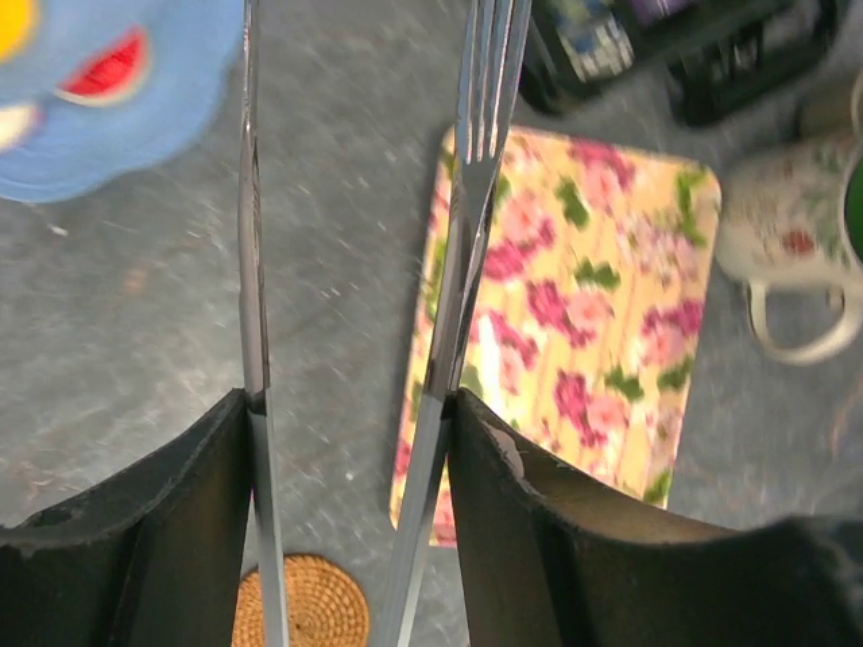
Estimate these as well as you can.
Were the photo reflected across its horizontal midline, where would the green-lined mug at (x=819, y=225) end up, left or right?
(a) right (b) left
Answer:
a
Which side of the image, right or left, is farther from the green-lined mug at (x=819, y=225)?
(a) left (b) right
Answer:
a
